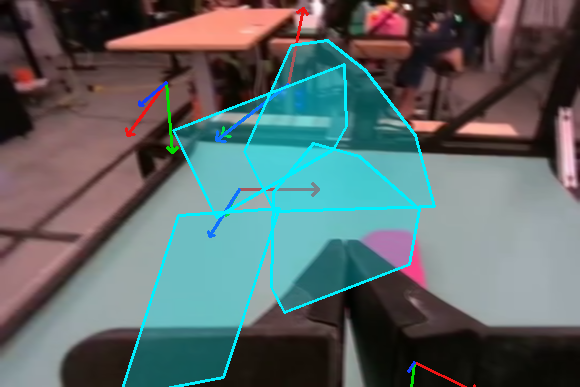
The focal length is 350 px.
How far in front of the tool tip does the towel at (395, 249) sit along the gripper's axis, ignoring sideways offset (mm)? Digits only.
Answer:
321
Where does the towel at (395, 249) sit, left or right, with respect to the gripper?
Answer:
right
